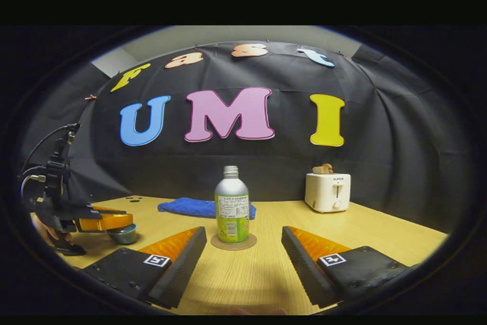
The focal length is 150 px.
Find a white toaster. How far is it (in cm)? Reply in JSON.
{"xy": [327, 192], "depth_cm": 44.1}
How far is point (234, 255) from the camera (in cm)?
25.1
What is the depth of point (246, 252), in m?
0.262
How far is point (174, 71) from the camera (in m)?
0.539
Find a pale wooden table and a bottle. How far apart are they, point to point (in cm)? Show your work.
Pale wooden table: pixel (261, 279), depth ≈ 17.6 cm
Bottle: pixel (232, 205), depth ≈ 26.7 cm
Difference in the image plane ≈ 12.7 cm
Depth difference = 26.7 − 17.6 = 9.1 cm
Total distance = √(difference in the image plane² + depth difference²) = √(12.7² + 9.1²) = 15.6 cm
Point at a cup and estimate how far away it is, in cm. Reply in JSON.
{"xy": [122, 233], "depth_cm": 20.5}
